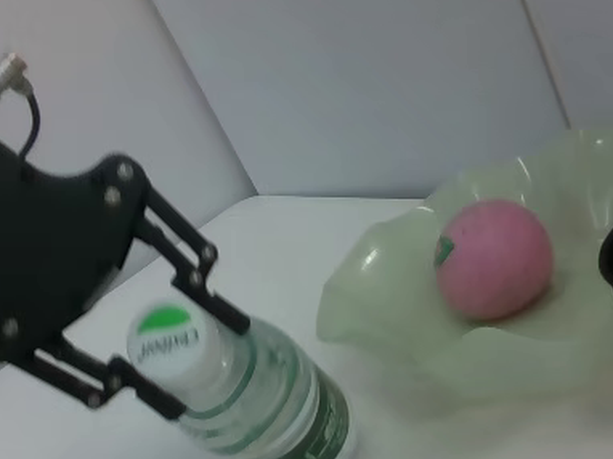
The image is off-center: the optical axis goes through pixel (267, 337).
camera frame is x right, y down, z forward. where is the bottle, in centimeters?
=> [0.6, 3.6, 44.0]
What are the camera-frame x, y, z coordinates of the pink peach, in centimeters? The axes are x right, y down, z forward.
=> [11.9, -4.1, 51.2]
